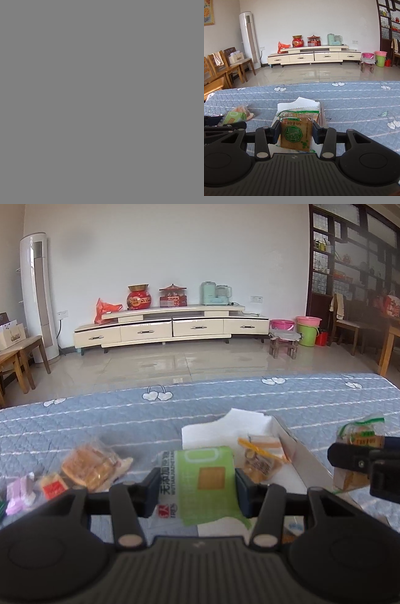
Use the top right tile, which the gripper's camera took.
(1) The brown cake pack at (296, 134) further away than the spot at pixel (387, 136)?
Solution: Nope.
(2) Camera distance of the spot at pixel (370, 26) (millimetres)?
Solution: Approx. 2004 mm.
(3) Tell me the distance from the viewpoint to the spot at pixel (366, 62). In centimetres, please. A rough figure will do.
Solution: Approx. 177 cm.
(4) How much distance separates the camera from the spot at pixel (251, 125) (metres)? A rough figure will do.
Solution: Approx. 0.34 m.
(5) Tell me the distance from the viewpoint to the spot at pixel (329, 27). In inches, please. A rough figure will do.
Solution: Approx. 86 in.
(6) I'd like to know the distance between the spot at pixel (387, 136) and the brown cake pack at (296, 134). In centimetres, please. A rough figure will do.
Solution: Approx. 29 cm.
